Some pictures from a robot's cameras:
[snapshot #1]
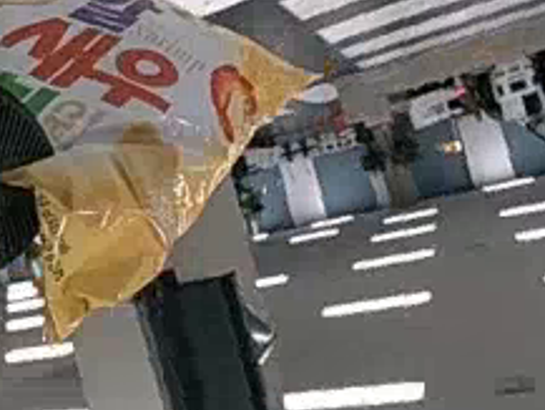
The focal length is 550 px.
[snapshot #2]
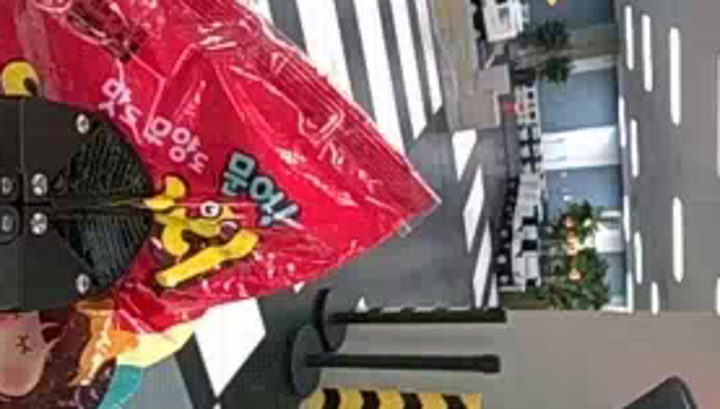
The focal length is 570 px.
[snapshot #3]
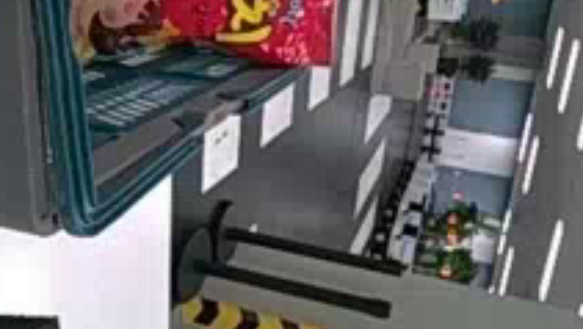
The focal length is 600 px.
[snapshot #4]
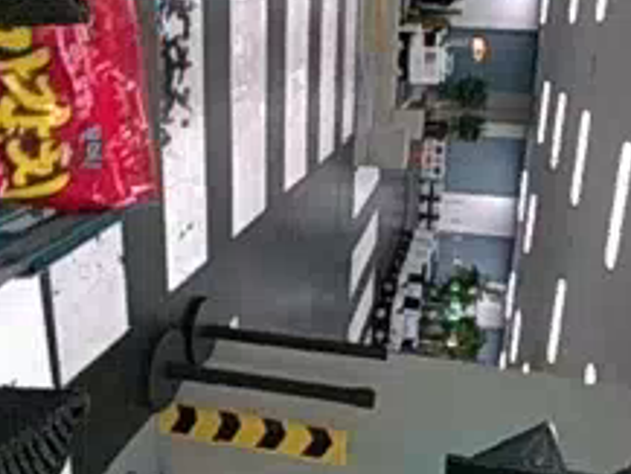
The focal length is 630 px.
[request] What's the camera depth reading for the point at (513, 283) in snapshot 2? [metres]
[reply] 9.35 m
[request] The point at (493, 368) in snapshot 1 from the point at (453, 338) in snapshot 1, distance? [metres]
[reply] 0.76 m
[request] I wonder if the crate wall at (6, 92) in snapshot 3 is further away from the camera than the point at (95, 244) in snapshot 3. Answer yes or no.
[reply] no
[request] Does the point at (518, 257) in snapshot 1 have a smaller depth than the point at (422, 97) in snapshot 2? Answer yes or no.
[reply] no
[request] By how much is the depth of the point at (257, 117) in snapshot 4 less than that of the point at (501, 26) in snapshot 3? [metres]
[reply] 9.83 m
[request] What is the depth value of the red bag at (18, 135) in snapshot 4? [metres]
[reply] 0.37 m
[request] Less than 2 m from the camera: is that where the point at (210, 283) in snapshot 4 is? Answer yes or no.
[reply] no
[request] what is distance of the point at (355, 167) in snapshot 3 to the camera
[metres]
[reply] 6.63 m
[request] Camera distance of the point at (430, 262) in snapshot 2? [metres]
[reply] 5.16 m
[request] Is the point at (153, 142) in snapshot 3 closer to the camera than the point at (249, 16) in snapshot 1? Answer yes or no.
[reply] yes
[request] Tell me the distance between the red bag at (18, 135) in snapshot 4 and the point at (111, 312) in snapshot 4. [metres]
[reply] 1.95 m
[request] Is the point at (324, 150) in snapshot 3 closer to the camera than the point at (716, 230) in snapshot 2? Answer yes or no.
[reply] yes
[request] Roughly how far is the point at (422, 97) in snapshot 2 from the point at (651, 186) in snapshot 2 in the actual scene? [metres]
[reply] 6.31 m
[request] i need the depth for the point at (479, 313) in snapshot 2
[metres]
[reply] 2.69 m
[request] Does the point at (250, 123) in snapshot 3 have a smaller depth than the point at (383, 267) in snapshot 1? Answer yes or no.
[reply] yes
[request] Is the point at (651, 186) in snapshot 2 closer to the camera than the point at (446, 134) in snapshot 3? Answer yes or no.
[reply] yes
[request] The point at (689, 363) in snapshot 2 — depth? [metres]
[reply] 2.42 m
